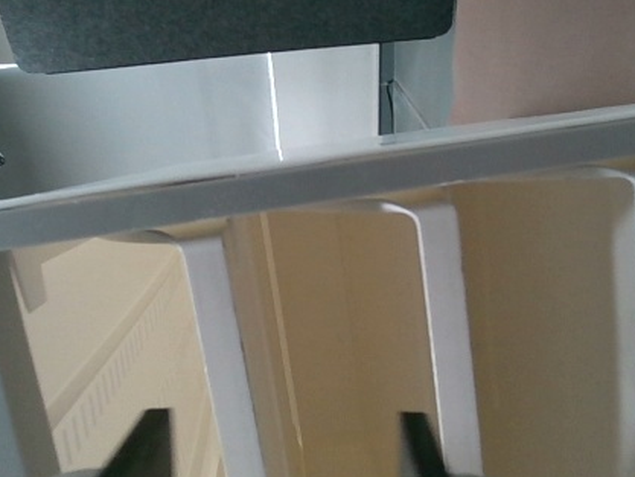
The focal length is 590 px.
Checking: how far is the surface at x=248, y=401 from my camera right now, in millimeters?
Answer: around 171 mm
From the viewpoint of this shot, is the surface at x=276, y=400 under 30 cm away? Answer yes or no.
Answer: yes
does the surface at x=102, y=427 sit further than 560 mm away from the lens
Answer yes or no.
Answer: no
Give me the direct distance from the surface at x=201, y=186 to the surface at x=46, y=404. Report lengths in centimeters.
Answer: around 8.7 cm
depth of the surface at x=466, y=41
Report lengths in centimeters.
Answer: around 56.8 cm
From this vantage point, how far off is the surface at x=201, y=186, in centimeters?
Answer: around 15.6 cm
